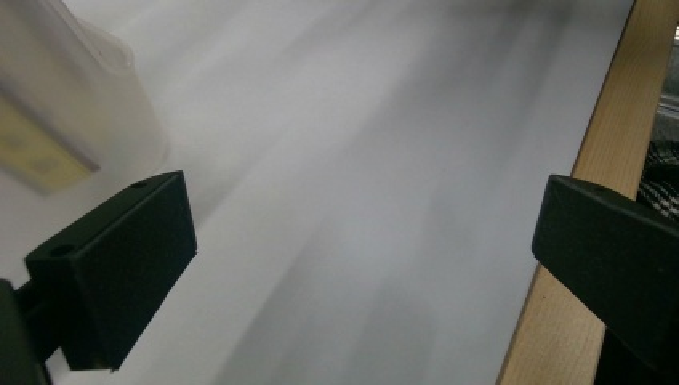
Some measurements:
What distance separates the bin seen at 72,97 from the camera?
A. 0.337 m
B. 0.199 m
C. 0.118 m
C
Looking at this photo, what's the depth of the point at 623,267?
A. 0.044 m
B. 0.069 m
B
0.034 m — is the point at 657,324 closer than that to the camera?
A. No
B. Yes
A
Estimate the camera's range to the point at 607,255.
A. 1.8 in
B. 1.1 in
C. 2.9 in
C
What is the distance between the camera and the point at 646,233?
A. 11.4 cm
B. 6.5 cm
B
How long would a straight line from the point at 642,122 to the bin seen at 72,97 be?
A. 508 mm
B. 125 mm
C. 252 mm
C
